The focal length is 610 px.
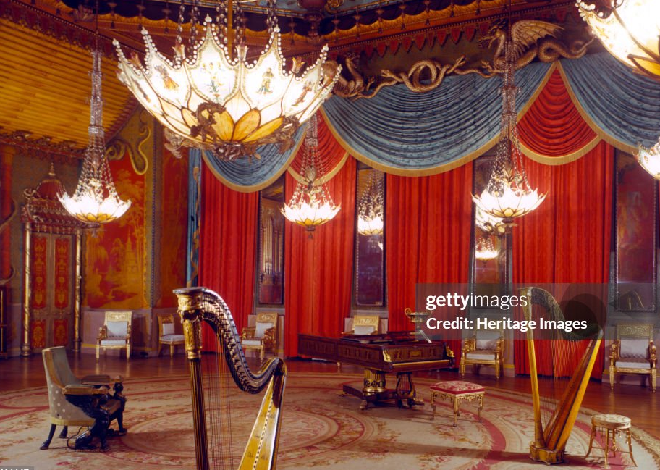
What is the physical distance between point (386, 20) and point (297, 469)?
6.60 meters

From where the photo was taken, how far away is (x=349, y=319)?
984cm

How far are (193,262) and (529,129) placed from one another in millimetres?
6511

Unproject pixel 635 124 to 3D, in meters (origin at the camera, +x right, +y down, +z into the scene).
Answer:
(3.87, -1.39, 7.58)

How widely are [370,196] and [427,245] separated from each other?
1.35 meters

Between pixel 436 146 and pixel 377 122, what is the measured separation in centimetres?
103

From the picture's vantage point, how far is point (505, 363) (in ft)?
29.0

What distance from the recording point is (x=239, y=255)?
11.1m

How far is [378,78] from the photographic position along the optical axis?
9.49 m

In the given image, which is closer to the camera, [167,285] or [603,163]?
[603,163]

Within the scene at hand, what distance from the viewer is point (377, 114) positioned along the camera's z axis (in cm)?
935

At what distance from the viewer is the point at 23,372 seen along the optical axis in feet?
29.3

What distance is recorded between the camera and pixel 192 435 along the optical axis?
5612 mm

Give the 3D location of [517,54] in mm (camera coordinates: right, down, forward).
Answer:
(2624, -2518, 8383)

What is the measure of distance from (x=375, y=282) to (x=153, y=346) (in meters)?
4.14

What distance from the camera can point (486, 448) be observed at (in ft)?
16.8

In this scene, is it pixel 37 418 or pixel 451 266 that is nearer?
pixel 37 418

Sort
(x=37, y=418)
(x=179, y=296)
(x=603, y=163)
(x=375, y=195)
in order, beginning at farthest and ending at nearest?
1. (x=375, y=195)
2. (x=603, y=163)
3. (x=37, y=418)
4. (x=179, y=296)

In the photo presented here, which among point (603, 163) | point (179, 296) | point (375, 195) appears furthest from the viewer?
point (375, 195)

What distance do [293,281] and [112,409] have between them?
5.21 metres

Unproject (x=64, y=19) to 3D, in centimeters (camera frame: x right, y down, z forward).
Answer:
(-368, -299, 846)

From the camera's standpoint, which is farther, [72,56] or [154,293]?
[154,293]

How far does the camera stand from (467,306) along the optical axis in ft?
29.8
